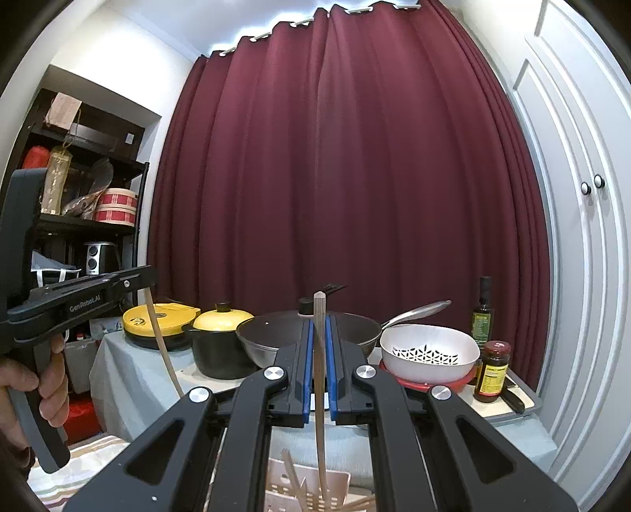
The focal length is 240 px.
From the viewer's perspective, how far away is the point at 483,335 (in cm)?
44.7

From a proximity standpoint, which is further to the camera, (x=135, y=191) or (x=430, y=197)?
(x=135, y=191)

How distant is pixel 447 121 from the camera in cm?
72.6

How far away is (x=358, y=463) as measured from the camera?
1.015 ft

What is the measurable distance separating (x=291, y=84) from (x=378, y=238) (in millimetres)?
843

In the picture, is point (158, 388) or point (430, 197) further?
point (430, 197)

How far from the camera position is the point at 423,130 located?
2.438 ft

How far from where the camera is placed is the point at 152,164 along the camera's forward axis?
3.365ft

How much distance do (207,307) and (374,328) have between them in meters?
0.831

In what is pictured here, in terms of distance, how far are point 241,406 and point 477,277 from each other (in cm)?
88.8

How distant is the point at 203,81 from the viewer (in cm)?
103.8

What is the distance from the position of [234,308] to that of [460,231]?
975 millimetres

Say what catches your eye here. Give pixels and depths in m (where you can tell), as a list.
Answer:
- wok (296, 334)
- white colander (429, 354): 0.533 m
- yellow lid (222, 320): 0.584 m
- counter (118, 366)
- white perforated holder (308, 492)

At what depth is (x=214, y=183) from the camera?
3.308ft

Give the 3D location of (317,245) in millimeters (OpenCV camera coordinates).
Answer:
(-7, -73, 869)

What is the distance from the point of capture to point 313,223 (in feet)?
2.899

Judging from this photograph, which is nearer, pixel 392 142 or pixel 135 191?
pixel 392 142

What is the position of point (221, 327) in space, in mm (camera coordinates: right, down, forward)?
(-251, 158, 564)
